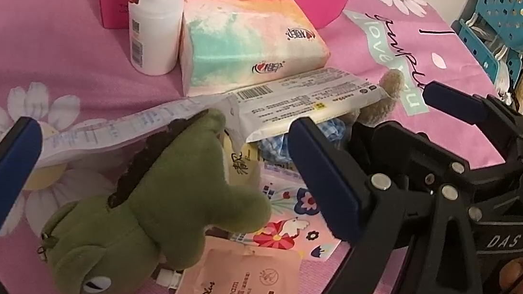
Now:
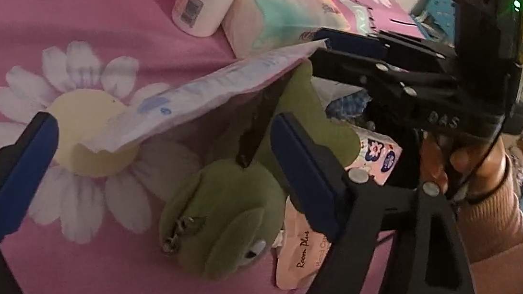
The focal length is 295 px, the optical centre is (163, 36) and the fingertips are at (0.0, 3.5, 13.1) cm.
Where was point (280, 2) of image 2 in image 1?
[221, 36]
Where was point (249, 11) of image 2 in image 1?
[186, 48]
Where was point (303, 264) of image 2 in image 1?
out of view
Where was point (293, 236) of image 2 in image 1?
[195, 283]
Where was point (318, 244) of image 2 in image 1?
out of view
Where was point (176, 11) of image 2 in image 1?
[130, 52]
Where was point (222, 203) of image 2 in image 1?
[73, 233]
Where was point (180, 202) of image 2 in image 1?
[52, 218]
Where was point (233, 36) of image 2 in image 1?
[181, 73]
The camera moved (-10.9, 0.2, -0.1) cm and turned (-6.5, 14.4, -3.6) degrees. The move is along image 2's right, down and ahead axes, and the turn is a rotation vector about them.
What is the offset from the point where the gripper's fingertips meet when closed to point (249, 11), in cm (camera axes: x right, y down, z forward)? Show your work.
In image 1: (186, 48)
Lens distortion: small
With the camera's turn undone = (186, 48) rotated by (6.5, -14.4, 3.6) degrees = (111, 13)
Shift in x = 111 - 249 = -138 px
Pixels from centre = 111 - 163 = -52 px
Depth = (focal length * move right - pixels from centre * move ahead) / shift = (295 * (-10.9) - (-52) * (-0.1)) / (-138) = (-3215.5 - 5.2) / (-138) = -3220.7 / (-138) = 23.3 cm
Right of the camera ≈ 7.0 cm
Down from the camera ≈ -2.0 cm
From the fingertips = (right, down, depth) - fingertips = (7.0, -2.0, 23.3) - (0.0, 3.5, 13.1) = (7.0, -5.5, 10.2) cm
Between the fingers? no
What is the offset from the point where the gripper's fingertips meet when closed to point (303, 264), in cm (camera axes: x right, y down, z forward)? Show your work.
In image 1: out of view, so can't triangulate
Depth ≈ 13.0 cm
Right of the camera ≈ 9.0 cm
Down from the camera ≈ 14.7 cm
From the fingertips = (right, down, depth) - fingertips = (9.0, 14.7, 13.0) - (0.0, 3.5, 13.1) = (9.0, 11.2, -0.1) cm
Between the fingers? no
